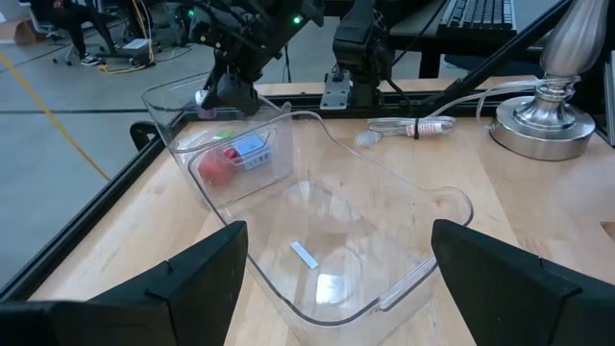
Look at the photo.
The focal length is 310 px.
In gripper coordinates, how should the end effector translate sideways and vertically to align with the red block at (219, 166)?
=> Left 0.137 meters; down 0.080 meters.
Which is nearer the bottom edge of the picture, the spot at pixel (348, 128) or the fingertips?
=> The fingertips.
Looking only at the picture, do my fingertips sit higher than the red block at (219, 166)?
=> No.
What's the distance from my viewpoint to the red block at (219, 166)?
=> 0.431 meters.
